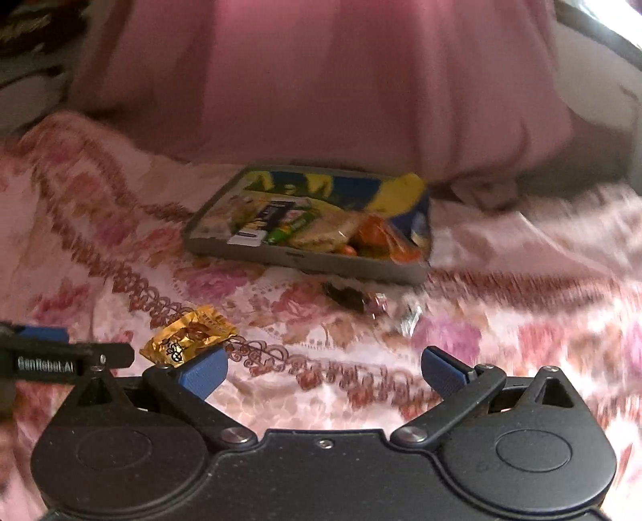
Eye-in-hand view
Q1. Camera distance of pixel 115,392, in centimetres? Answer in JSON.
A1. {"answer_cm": 6.5}

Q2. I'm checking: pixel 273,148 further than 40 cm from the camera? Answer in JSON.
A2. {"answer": true}

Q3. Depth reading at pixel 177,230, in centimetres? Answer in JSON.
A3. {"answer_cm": 45.8}

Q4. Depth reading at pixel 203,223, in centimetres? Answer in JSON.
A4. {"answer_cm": 39.4}

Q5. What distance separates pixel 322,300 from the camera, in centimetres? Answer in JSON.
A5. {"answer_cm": 35.7}

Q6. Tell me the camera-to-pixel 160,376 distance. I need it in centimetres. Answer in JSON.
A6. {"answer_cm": 8.1}

